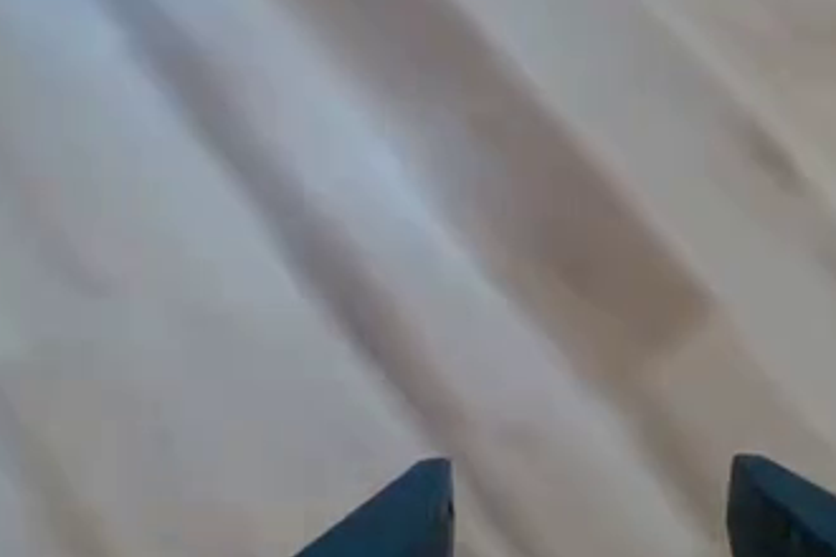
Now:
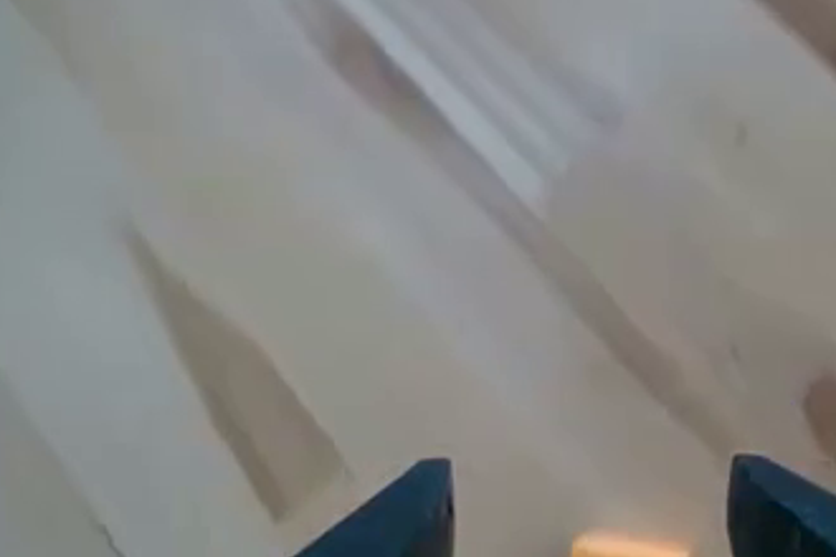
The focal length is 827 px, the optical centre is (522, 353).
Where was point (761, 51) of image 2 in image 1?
[236, 242]
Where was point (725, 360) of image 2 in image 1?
[161, 545]
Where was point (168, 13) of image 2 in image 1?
out of view
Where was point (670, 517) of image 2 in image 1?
out of view
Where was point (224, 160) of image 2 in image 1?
out of view
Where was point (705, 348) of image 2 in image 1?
[144, 530]
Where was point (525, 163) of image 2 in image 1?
[3, 323]
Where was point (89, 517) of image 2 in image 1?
out of view
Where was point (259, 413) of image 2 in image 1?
out of view
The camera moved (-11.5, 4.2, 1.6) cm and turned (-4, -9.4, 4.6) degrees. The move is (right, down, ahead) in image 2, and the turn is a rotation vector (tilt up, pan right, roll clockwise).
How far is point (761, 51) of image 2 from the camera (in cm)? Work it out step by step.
Match in image 1: (236, 242)
Lens distortion: small
With the camera's turn undone = (236, 242) rotated by (4, 9.4, -4.6) degrees = (369, 206)
Disparity in x = 369 - 761 = -392 px
Pixels from centre = 369 - 522 = -153 px
Depth = (focal length · move right - pixels from centre · move ahead) / disparity = (827 · (-11.5) - (-153) · 1.6) / (-392) = (-9510.5 - (-244.8)) / (-392) = -9265.7 / (-392) = 23.6 cm
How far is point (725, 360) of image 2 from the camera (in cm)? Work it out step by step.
Match in image 1: (161, 545)
Lens distortion: small
With the camera's turn undone = (161, 545) rotated by (4, 9.4, -4.6) degrees = (330, 498)
Disparity in x = 330 - 725 = -395 px
Pixels from centre = 330 - 522 = -192 px
Depth = (focal length · move right - pixels from centre · move ahead) / disparity = (827 · (-11.5) - (-192) · 1.6) / (-395) = (-9510.5 - (-307.2)) / (-395) = -9203.3 / (-395) = 23.3 cm
